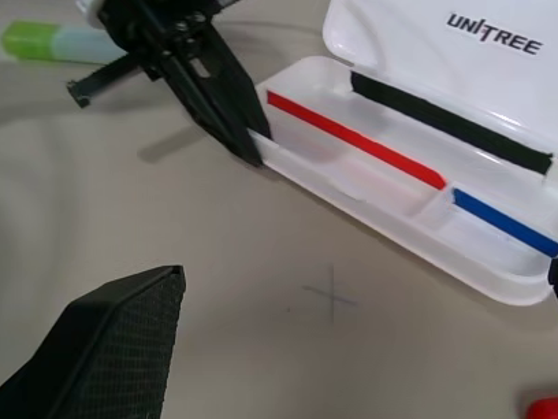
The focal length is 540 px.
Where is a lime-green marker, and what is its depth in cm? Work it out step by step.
Location: (28, 40)
Endpoints: (62, 60), (64, 26)
Size in pixels = sqrt((64 - 62)^2 + (60 - 26)^2) = 34 px
True size ≈ 2.2 cm
Distance = focal length * true size / size in pixels = 540 * 2.2 / 34 = 34.9 cm
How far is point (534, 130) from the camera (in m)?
0.286
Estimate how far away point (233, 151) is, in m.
0.293
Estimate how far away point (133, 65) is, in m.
0.278
